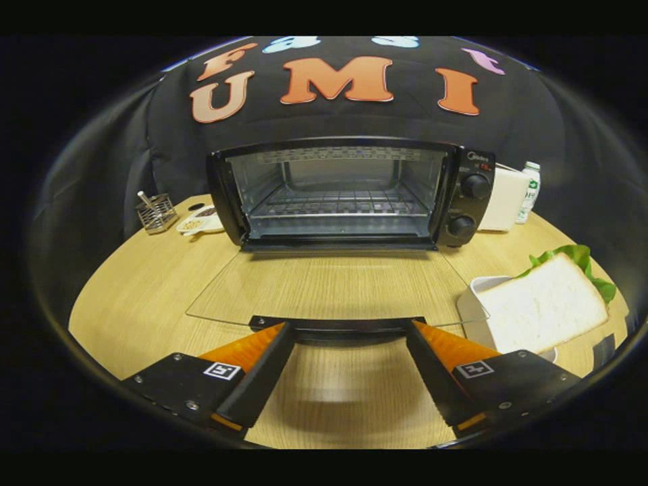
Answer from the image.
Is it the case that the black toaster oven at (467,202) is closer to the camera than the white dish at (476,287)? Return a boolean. False
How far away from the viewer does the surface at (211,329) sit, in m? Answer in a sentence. The distance from the camera to the surface at (211,329) is 0.221 metres.
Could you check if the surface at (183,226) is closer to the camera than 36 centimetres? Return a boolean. False
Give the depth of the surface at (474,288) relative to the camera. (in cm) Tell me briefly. The surface at (474,288) sits 19.8 centimetres from the camera.
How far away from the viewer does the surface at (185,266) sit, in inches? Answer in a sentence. Looking through the camera, the surface at (185,266) is about 13.1 inches away.
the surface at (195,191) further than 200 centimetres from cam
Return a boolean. False
